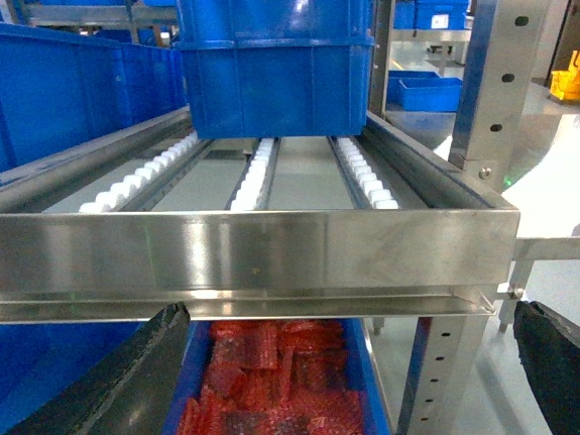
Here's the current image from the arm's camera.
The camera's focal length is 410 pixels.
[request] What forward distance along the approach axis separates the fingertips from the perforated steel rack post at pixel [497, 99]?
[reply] 33 cm
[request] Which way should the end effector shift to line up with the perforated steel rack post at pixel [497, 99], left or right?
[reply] right
